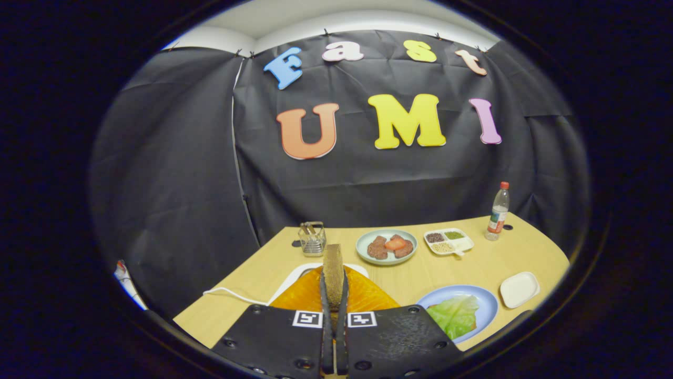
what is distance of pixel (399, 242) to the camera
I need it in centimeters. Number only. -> 52.1
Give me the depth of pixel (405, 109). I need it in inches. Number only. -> 26.9
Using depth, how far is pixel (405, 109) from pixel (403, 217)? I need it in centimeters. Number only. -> 61.9
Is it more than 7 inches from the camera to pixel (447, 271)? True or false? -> True.
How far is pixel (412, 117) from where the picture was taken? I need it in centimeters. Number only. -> 69.0
